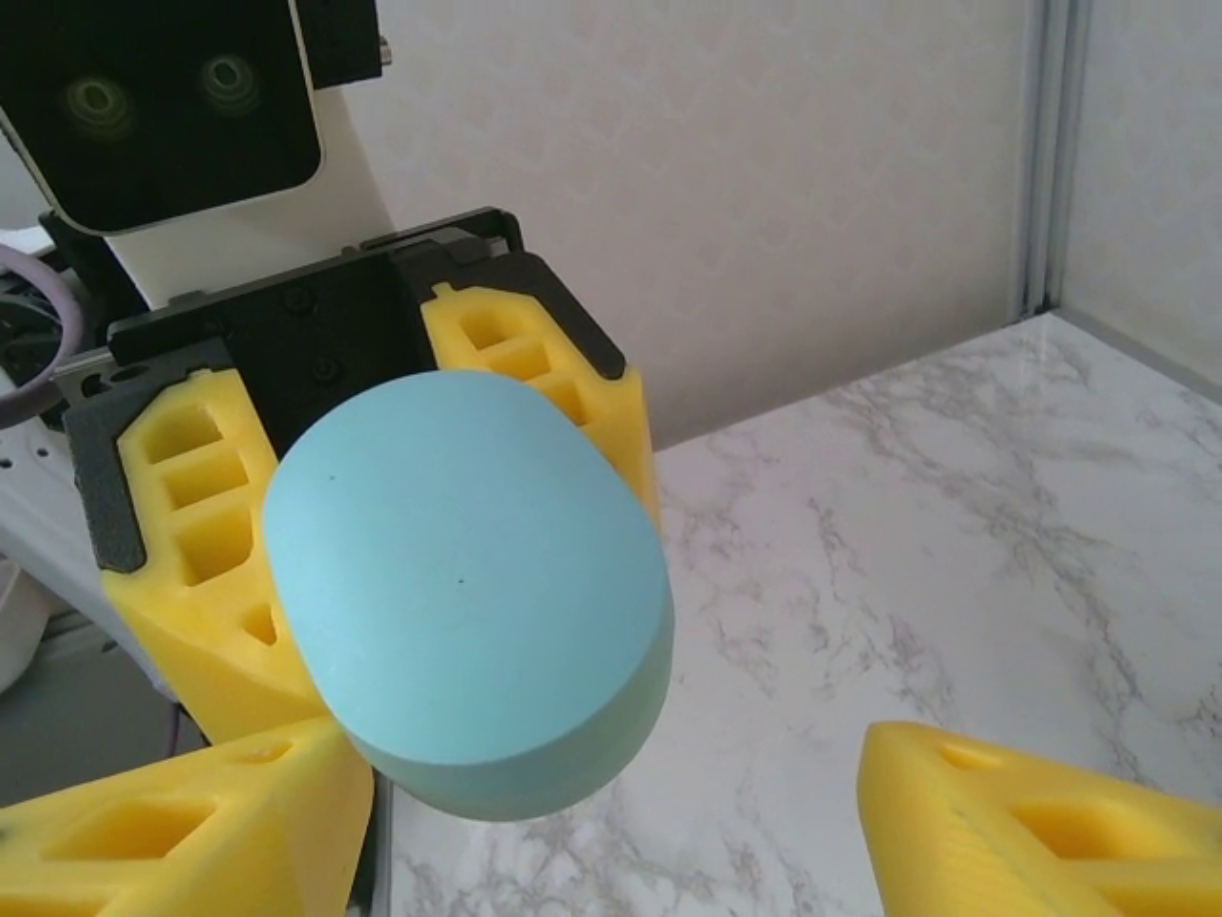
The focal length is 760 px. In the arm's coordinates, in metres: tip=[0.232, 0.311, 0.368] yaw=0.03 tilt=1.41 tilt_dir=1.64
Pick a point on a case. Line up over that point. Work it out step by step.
Case: at (468, 593)
Going straight down, the gripper lands at: (614, 750)
Gap right in the picture ~ -0.008 m
Gap up in the picture ~ 0.000 m
Picture right, in the arm's axes = (cos(yaw), sin(yaw)) = (cos(0.03), sin(0.03)) = (1.000, 0.030)
Picture up, in the arm's axes = (-sin(yaw), cos(yaw)) = (-0.030, 1.000)
Move = gap right * picture right + gap up * picture up = -0.008 * (1.000, 0.030) + 0.000 * (-0.030, 1.000) = (-0.008, 0.000) m
Target = tip + move = (0.232, 0.311) + (-0.008, 0.000) = (0.224, 0.311) m
Length of the move = sqrt((-0.008)**2 + 0.000**2) = 0.008 m
Lined up to begin with (within 0.02 m)? 0.008 < 0.02, so yes
